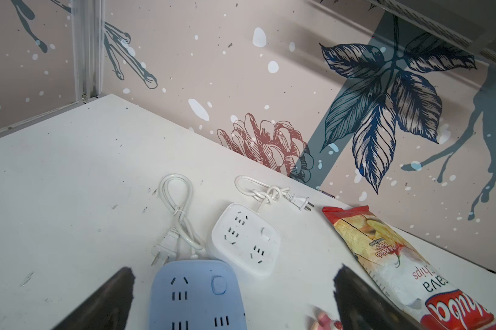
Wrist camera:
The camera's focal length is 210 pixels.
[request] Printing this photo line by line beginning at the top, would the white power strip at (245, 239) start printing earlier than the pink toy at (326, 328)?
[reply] yes
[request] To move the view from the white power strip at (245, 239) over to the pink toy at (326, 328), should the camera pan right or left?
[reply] right
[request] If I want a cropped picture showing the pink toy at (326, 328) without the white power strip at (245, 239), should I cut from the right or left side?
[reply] left
